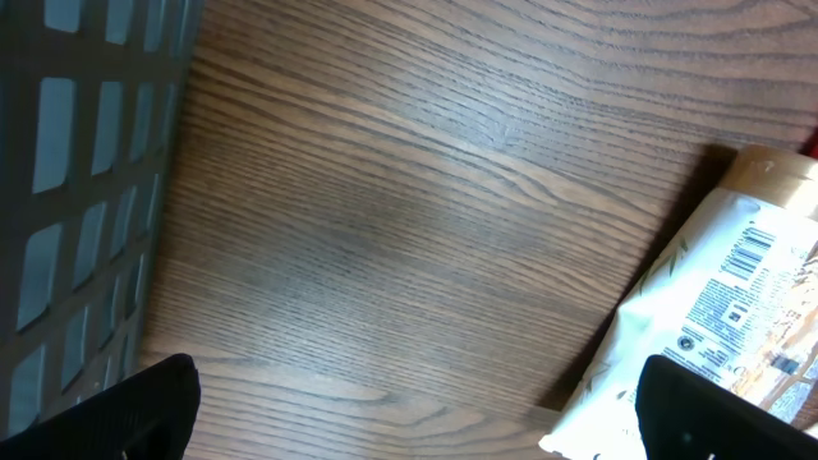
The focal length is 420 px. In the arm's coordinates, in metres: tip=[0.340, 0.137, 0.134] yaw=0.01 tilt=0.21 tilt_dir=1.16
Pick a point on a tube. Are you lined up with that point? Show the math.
Tube: pixel (722, 300)
Spot straight below the gripper: (388, 223)
Gap right in the picture ~ 0.175 m
Gap up in the picture ~ -0.034 m
Picture right, in the arm's axes = (cos(yaw), sin(yaw)) = (cos(0.01), sin(0.01)) = (1.000, 0.010)
Picture up, in the arm's axes = (-sin(yaw), cos(yaw)) = (-0.010, 1.000)
Move = gap right * picture right + gap up * picture up = 0.175 * (1.000, 0.010) + (-0.034) * (-0.010, 1.000) = (0.175, -0.032) m
New position = tip + move = (0.340, 0.137) + (0.175, -0.032) = (0.515, 0.105) m
Length of the move = sqrt(0.175**2 + (-0.032)**2) = 0.178 m
Lined up (within 0.02 m)? 0.178 >= 0.02, so no
